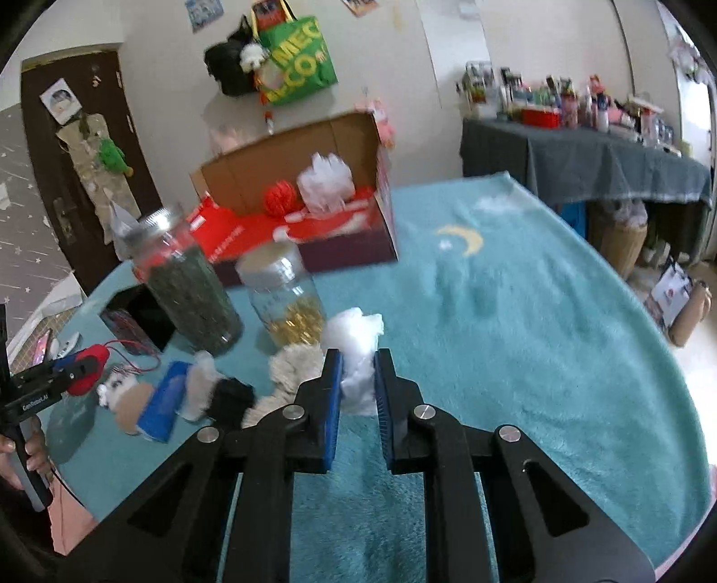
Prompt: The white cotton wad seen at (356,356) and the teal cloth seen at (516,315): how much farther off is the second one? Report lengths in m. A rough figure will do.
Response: 0.05 m

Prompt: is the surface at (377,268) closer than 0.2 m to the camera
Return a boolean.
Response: false

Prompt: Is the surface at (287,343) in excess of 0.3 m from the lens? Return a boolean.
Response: false

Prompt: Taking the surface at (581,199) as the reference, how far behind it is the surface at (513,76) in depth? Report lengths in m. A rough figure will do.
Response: 0.12 m

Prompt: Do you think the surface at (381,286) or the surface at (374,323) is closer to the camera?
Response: the surface at (374,323)

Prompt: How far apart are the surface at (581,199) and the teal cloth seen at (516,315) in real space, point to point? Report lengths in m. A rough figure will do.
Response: 0.75 m

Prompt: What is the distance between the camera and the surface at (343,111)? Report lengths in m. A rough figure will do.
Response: 1.12 m

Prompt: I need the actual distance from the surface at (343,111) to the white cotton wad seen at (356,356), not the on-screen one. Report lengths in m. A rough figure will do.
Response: 1.33 m

